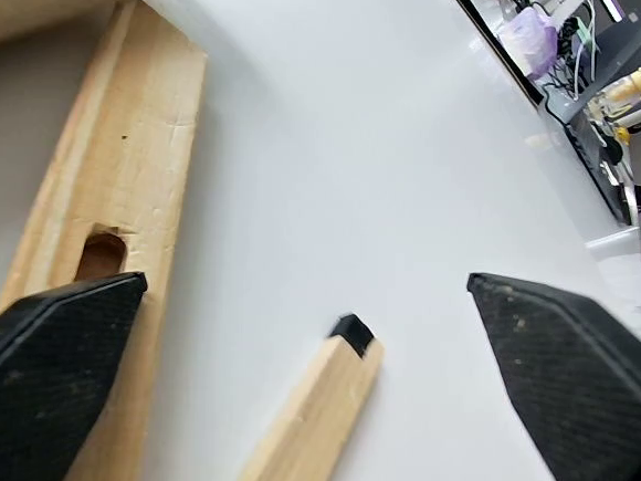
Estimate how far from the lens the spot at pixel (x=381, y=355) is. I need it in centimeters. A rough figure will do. About 13 cm from the camera.
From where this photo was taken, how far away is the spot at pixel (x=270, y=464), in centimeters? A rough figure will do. Somewhere near 9 cm.
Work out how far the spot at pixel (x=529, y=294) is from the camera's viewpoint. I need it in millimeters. About 72 mm.
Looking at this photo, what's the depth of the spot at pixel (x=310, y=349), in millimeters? The depth is 127 mm.
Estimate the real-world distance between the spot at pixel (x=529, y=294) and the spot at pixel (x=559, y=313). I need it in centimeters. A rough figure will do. The distance is about 1 cm.
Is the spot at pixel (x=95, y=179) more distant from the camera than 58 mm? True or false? true
